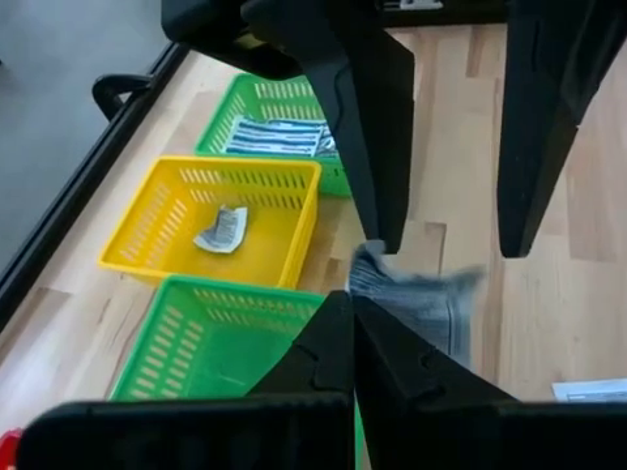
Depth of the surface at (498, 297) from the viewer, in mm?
346mm.
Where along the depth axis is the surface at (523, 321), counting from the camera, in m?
0.330m.
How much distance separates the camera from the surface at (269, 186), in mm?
397mm.
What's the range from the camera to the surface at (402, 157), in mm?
130mm.
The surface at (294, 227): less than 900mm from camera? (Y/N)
Y.
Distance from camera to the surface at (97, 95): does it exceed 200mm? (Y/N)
Y.
